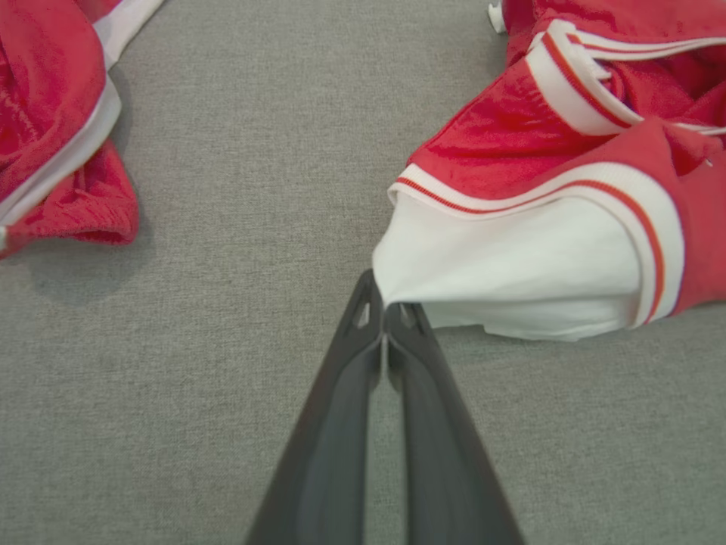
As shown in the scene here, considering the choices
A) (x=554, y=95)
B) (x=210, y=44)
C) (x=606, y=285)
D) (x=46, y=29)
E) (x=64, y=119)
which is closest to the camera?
(x=606, y=285)

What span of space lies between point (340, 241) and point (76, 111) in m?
0.14

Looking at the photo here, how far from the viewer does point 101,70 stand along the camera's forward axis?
183mm

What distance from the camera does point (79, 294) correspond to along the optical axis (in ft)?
0.57

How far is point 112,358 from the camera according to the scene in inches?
6.49

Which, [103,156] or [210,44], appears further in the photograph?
[210,44]

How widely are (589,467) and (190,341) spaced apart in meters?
0.19

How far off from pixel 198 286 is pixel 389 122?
0.451ft

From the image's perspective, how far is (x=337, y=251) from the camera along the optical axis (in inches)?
7.21

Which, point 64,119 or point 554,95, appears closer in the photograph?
point 554,95

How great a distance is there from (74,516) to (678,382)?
27.3 cm

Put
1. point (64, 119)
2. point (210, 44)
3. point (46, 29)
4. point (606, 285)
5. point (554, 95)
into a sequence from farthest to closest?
point (210, 44) > point (46, 29) > point (64, 119) > point (554, 95) > point (606, 285)

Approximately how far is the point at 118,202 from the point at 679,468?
28.0cm

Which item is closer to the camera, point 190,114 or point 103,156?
point 103,156

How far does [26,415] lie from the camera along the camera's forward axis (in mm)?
157

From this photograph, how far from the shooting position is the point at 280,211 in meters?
0.19

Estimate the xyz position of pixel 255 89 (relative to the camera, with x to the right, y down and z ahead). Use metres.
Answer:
(-0.064, -0.110, 0.219)

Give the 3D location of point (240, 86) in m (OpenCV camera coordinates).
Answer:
(-0.074, -0.112, 0.219)

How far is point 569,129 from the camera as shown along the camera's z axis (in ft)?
0.48

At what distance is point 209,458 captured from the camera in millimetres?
155

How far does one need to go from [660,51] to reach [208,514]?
0.892 ft

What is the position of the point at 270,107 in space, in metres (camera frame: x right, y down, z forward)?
(-0.054, -0.097, 0.214)

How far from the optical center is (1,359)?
0.16 m
